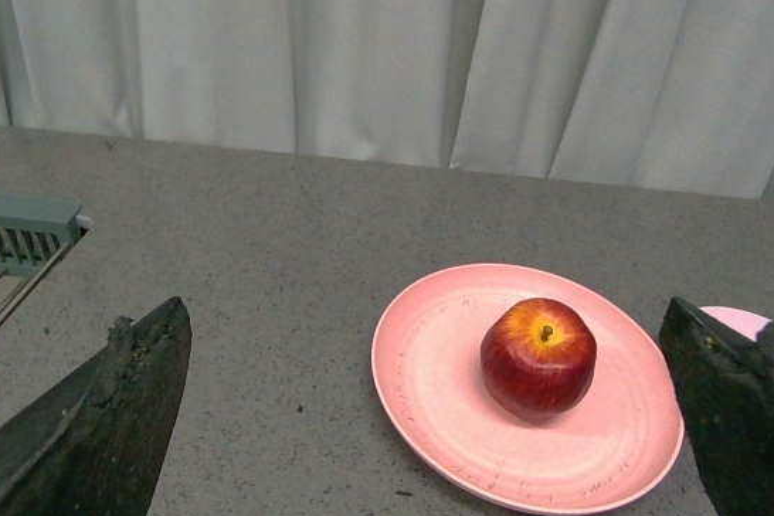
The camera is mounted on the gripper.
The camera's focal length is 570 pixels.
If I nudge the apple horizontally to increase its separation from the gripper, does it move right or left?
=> right
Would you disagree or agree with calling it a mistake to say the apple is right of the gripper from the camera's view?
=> disagree
